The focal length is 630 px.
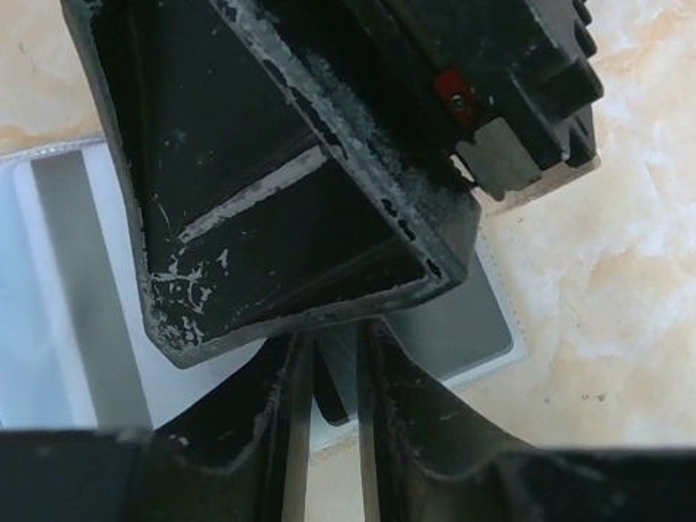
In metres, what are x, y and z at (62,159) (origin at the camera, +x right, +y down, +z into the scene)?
(-0.073, -0.026, 0.158)

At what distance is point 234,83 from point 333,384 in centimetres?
9.2

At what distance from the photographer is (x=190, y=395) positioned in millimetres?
152

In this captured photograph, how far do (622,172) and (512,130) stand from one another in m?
0.150

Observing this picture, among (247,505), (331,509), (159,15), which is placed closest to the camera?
(247,505)

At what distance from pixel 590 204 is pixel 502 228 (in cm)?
3.1

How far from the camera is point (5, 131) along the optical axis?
0.162 m

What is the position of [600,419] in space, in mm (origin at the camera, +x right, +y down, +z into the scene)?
(76, 47, 192)

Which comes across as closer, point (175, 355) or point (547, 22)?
point (547, 22)

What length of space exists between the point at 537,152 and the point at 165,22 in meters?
0.056

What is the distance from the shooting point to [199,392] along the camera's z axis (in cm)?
15.2

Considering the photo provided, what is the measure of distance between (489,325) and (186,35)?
126mm

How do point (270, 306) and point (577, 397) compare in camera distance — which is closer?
point (270, 306)

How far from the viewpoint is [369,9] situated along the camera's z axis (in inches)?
3.20

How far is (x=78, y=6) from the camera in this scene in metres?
0.083

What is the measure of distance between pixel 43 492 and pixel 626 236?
200mm

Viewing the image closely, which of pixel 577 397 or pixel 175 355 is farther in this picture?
pixel 577 397

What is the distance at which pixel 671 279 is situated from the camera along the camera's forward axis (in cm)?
20.3

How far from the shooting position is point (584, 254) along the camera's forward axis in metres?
0.197

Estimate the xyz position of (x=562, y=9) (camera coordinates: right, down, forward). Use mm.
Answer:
(28, -33, 82)

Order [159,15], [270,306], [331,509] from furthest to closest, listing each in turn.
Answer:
[331,509]
[270,306]
[159,15]

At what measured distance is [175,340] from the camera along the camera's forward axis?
13.2cm

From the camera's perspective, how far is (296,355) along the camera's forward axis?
11.4cm
